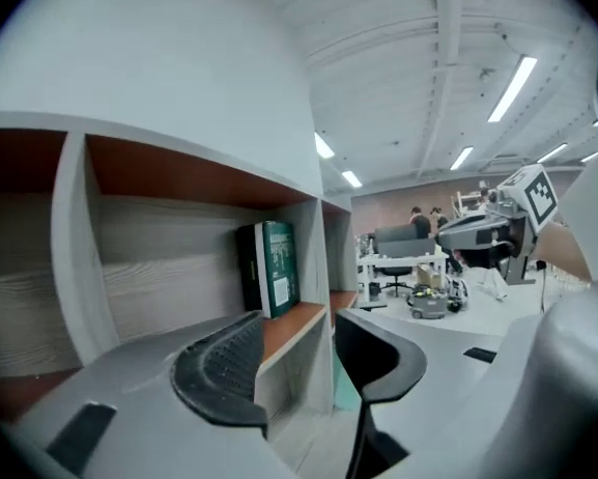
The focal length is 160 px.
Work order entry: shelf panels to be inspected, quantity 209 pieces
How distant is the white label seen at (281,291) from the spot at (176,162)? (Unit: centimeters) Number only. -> 23
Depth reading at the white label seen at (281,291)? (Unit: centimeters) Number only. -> 26
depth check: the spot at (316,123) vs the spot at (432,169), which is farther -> spot at (432,169)
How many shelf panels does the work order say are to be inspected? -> The work order lists 209 pieces to be inspected.
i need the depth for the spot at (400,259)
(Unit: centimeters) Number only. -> 214
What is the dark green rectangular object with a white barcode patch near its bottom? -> A book or boxed item
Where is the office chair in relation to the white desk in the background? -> The office chair is next to the white desk.
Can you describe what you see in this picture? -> Your black-tipped gripper is in front of a grey wooden shelf unit with reddish-brown boards and a dark green book-like item, with a robot arm, desks and people in a bright workspace behind.
